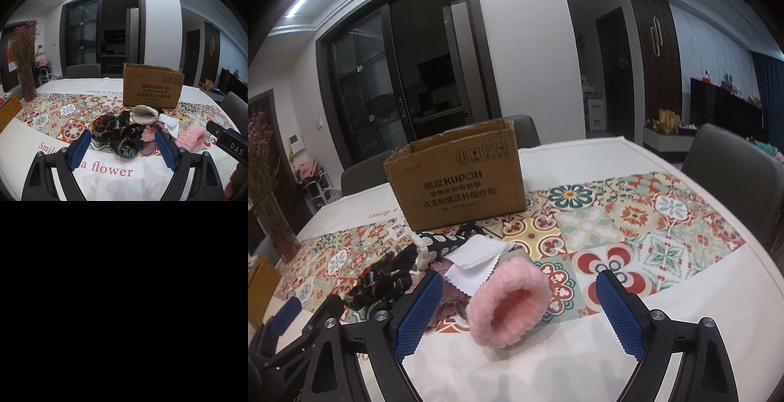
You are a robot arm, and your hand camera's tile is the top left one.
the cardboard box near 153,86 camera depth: 32.8cm
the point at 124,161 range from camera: 19.1cm
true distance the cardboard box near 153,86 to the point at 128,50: 147.1cm
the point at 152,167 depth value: 17.4cm
